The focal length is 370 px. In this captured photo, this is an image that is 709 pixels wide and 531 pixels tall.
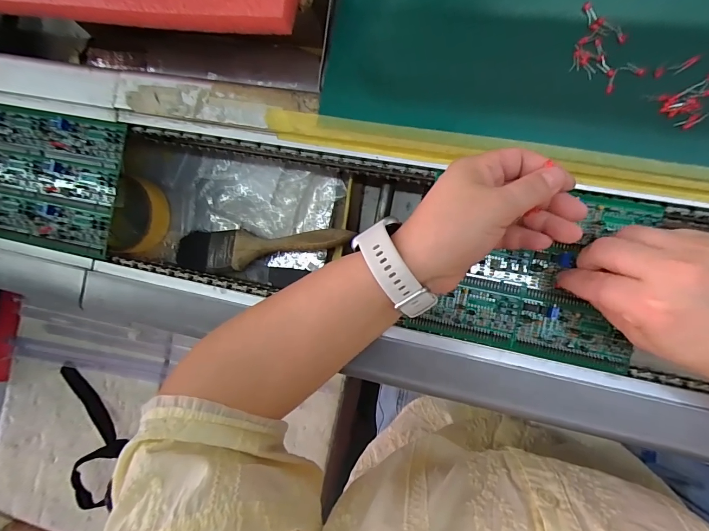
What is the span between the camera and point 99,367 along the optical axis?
22.78 inches

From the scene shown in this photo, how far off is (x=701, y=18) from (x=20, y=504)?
102.4cm

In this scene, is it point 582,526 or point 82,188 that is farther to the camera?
point 82,188

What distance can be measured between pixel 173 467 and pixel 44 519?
0.60m

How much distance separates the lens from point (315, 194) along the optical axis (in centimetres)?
39.5

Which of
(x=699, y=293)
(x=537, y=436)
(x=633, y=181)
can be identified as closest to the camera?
(x=699, y=293)

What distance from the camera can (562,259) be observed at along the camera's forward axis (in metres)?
0.28

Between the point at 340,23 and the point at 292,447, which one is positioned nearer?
the point at 340,23

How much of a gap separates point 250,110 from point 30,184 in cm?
24.0

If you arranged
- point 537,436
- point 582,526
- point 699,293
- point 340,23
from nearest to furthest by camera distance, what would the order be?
point 699,293
point 582,526
point 340,23
point 537,436

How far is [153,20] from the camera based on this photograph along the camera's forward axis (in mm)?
302

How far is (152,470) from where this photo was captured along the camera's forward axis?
22.2cm

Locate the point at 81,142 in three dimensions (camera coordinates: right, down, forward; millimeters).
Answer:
(-261, -118, 352)

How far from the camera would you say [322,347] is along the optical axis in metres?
0.24

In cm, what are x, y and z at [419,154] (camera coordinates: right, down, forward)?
(5.1, -8.8, 29.2)

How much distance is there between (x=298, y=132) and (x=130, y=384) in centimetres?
51.5

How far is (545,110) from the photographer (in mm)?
281

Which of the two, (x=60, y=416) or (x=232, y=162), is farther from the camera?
(x=60, y=416)

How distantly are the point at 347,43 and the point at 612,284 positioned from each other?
25.6cm

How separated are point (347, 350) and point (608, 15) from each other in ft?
1.02

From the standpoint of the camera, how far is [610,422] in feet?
0.90

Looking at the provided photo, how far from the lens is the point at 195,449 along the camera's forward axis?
9.16 inches

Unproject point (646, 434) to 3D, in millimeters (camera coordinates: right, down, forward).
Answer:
(213, 123, 268)
